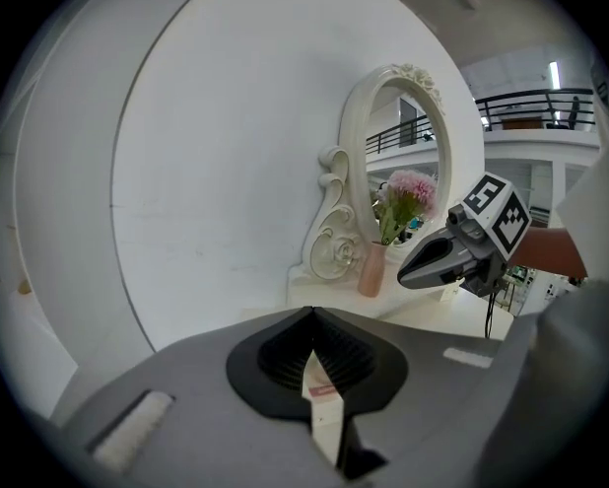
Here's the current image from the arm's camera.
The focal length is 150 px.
- What's the distance to pixel (175, 211) from the camera position?
(a) 27 centimetres
(b) 57 centimetres
(c) 13 centimetres
(d) 6 centimetres
- (a) 27 centimetres
- What's the distance to pixel (301, 130) from the camera position?
(a) 29 centimetres
(b) 56 centimetres
(c) 109 centimetres
- (a) 29 centimetres
- What's the distance to pixel (339, 143) from the camera position?
(a) 10 centimetres
(b) 18 centimetres
(c) 31 centimetres
(d) 53 centimetres
- (c) 31 centimetres
